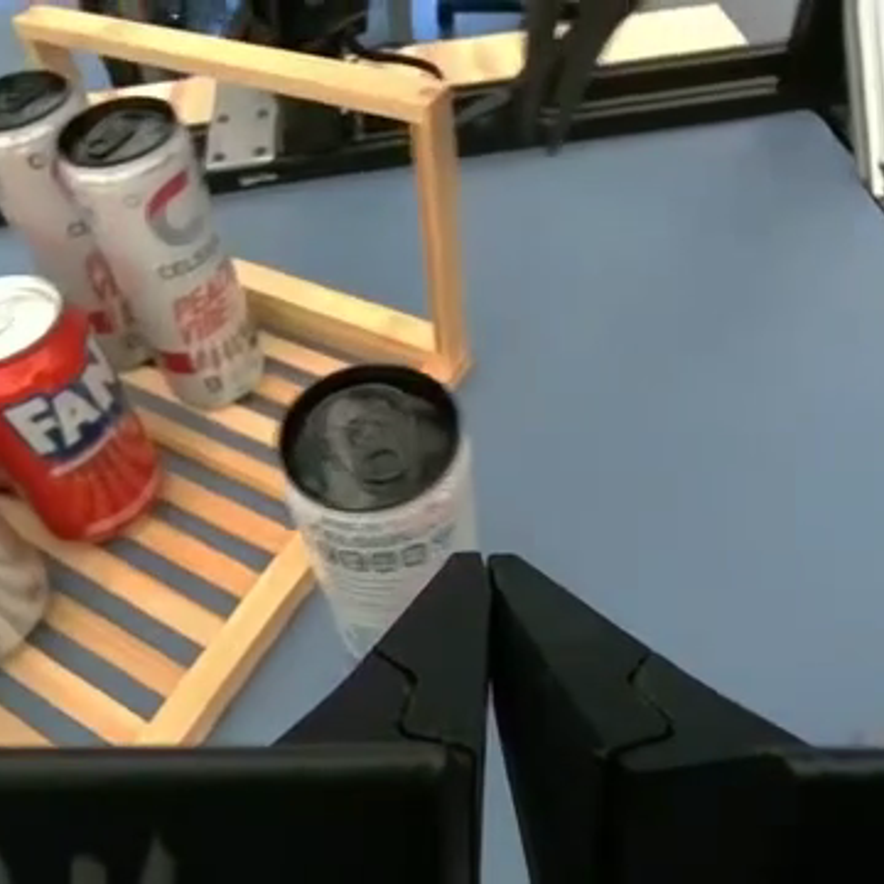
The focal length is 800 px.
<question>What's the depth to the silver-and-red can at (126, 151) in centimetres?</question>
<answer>31.8</answer>
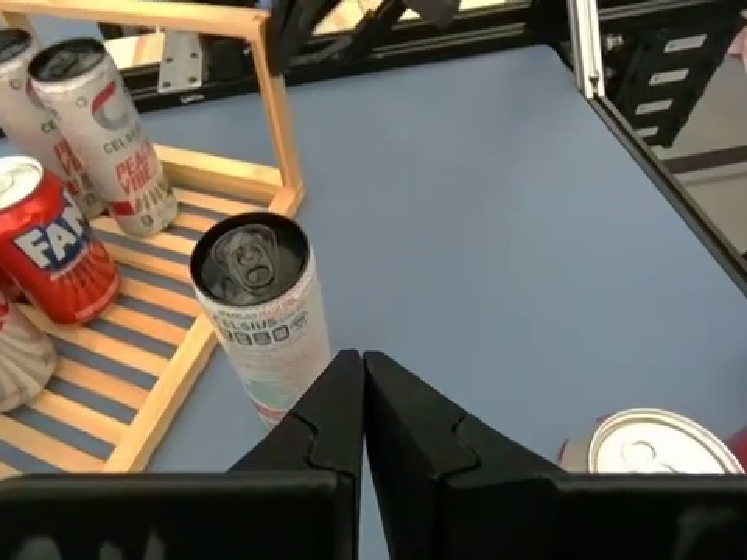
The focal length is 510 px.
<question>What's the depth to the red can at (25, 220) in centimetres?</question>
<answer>30.1</answer>
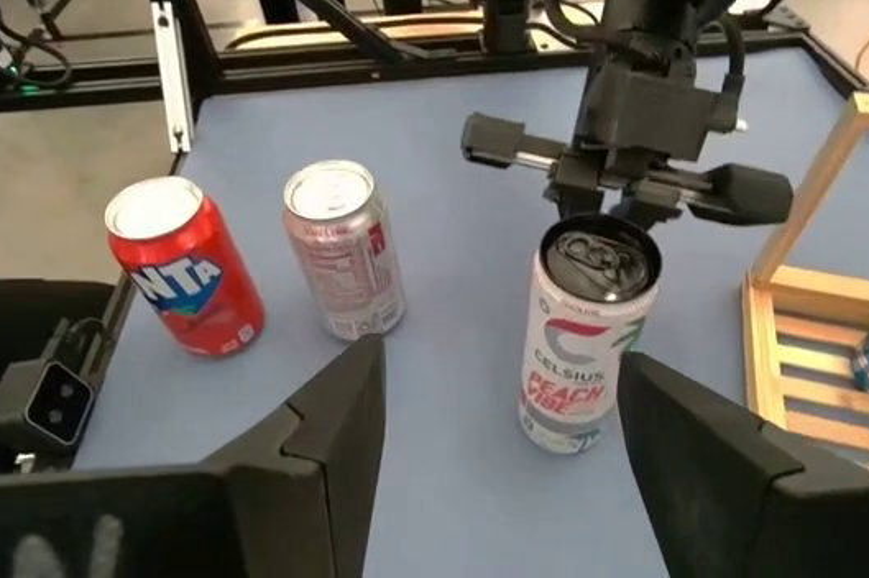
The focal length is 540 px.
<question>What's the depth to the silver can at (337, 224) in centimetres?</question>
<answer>31.4</answer>
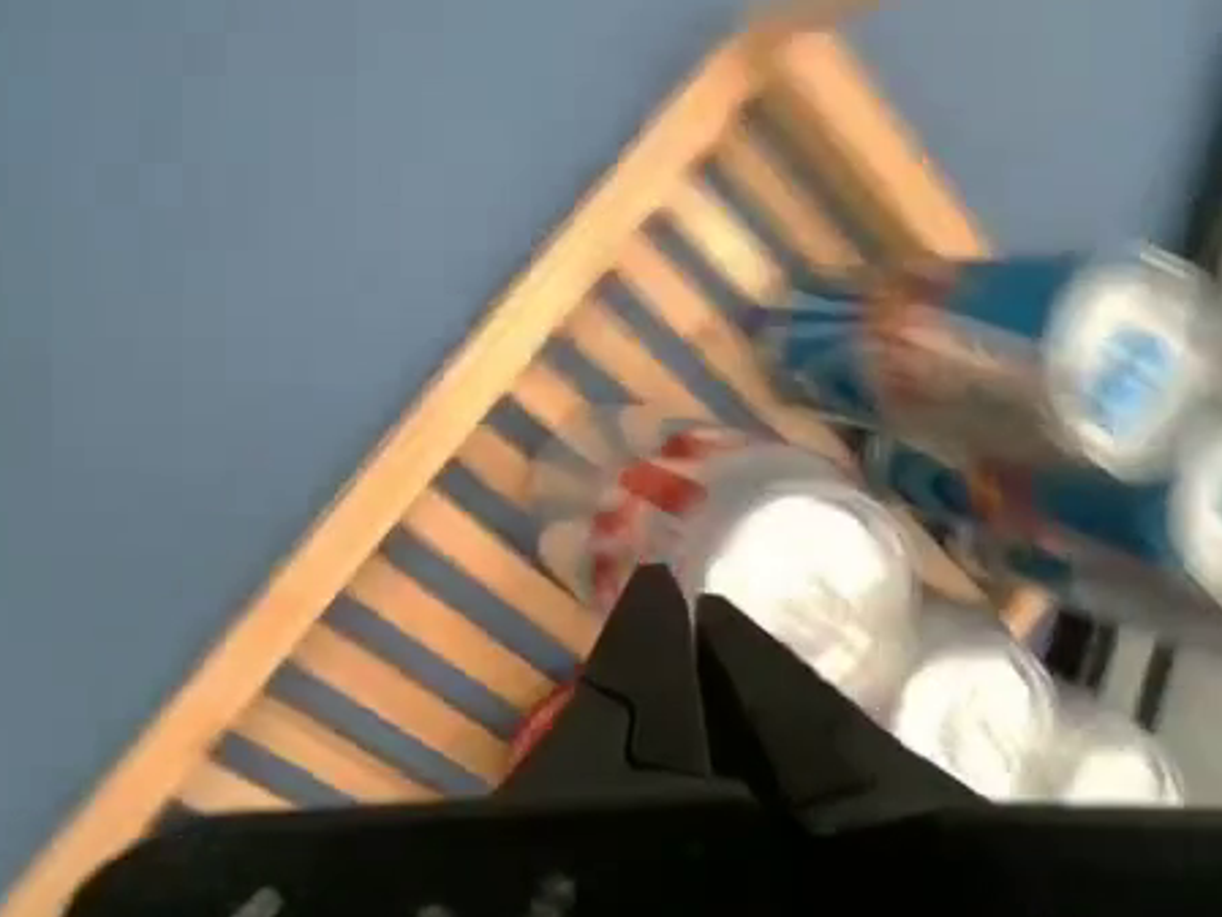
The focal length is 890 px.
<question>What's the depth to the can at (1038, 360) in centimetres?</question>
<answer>19.6</answer>
